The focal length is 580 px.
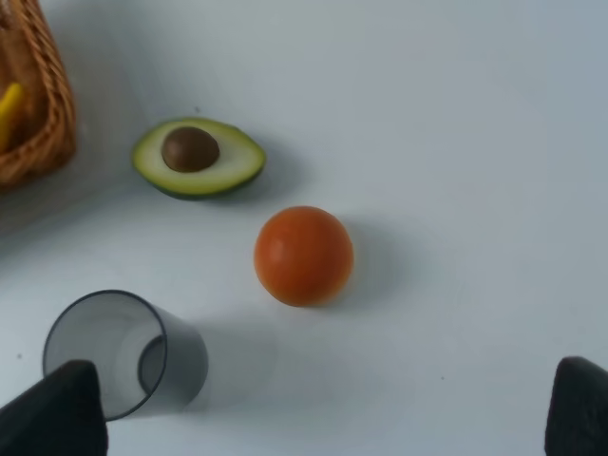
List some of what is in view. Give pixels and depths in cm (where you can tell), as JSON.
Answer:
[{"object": "halved avocado", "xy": [198, 159], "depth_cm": 40.0}, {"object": "basket", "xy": [43, 104]}, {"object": "grey translucent cup", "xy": [123, 352], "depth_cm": 39.1}, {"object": "round orange-red fruit", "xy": [304, 256], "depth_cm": 36.0}]

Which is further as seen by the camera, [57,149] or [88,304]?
[57,149]

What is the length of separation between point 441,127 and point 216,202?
176 millimetres

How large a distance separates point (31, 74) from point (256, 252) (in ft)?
0.79

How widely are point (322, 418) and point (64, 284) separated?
0.690 feet

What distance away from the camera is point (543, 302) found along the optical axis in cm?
38.9

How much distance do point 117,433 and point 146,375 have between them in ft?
0.13

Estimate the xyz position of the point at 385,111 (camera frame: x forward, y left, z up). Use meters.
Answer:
(0.438, -0.060, 0.089)

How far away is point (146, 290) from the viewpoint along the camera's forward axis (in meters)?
0.42

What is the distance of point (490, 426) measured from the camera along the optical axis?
37.2 cm

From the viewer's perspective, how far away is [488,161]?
420mm

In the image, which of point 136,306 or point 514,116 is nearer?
point 136,306

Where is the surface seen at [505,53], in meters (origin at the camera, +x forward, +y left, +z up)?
(0.440, -0.150, 0.133)

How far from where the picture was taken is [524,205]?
40.8cm

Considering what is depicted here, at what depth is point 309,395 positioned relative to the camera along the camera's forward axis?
0.39 meters

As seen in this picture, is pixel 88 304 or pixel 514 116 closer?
pixel 88 304

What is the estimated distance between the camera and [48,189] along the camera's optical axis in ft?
1.47

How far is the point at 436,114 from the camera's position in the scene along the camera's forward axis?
433mm
